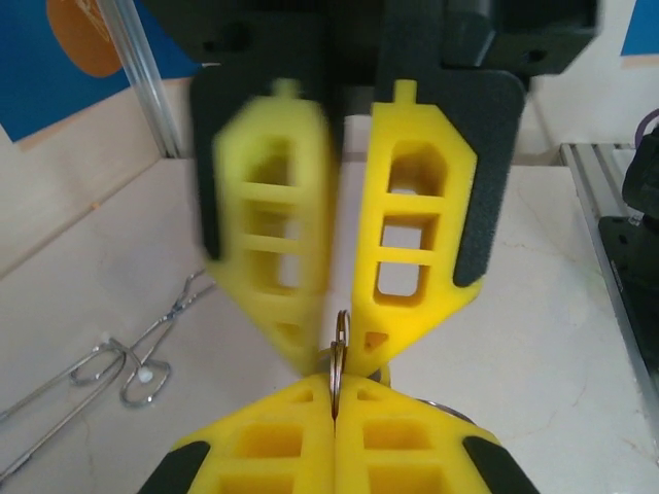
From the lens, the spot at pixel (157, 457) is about 31 centimetres away.
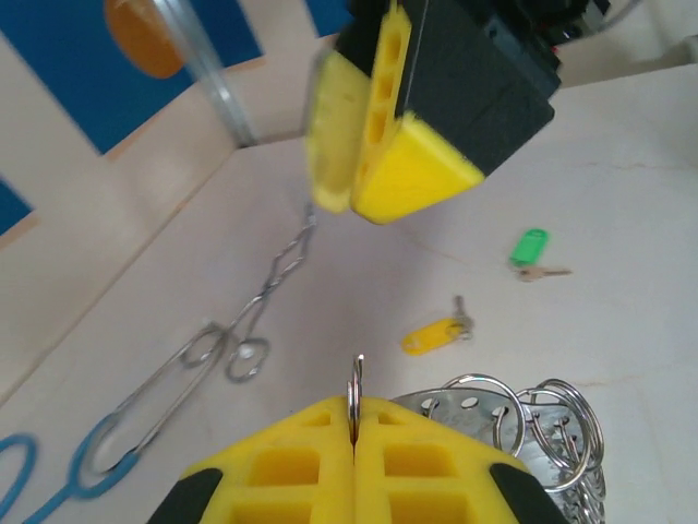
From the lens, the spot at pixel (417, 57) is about 11 centimetres away.
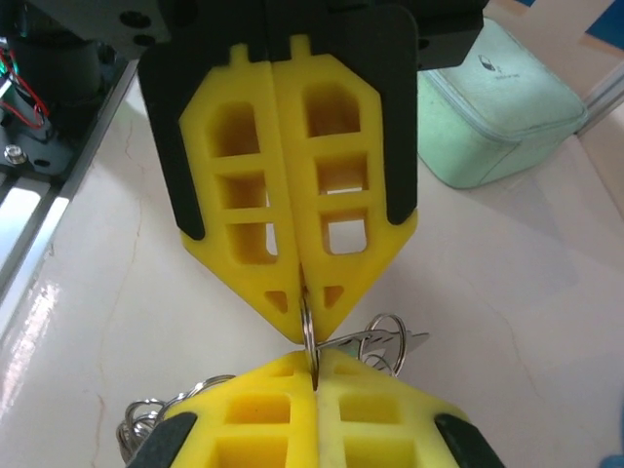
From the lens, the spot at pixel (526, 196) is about 52 centimetres away.
